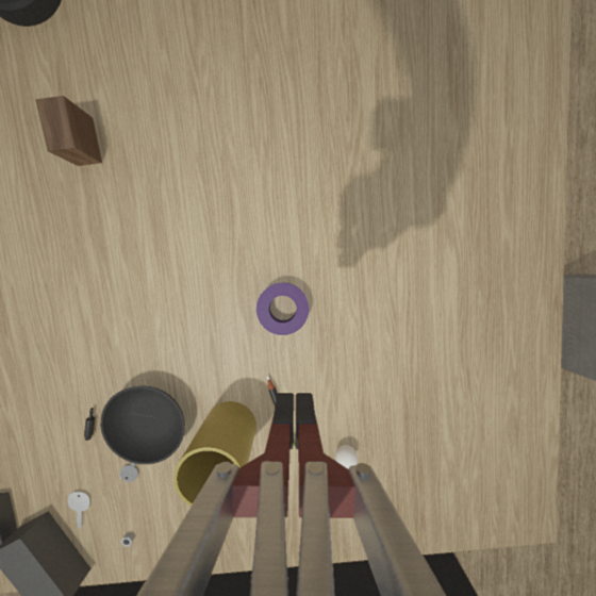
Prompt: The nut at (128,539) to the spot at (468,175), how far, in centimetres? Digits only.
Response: 63.2

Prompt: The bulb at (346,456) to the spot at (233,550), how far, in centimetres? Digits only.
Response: 21.7

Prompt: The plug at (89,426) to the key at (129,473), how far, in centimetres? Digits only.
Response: 8.0

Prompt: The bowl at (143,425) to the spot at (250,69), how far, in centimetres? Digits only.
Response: 44.3

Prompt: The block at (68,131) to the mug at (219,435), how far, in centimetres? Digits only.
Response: 34.0

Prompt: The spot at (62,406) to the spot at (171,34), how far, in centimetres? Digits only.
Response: 45.8

